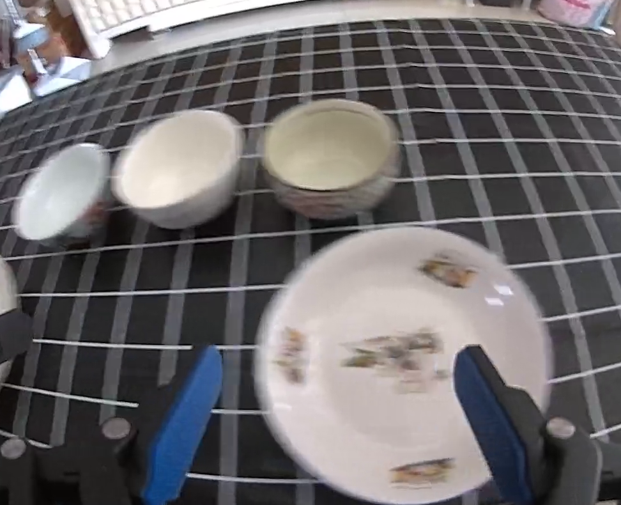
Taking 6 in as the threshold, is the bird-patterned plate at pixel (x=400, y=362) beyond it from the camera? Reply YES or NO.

YES

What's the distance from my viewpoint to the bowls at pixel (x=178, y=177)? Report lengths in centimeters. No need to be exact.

about 35 cm

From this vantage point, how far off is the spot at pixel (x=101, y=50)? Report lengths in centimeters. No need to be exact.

about 151 cm

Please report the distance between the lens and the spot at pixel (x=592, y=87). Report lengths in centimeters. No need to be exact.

about 38 cm

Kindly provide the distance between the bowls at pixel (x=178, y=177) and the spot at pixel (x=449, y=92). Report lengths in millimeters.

about 302 mm

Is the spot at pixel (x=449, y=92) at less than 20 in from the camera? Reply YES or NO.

YES

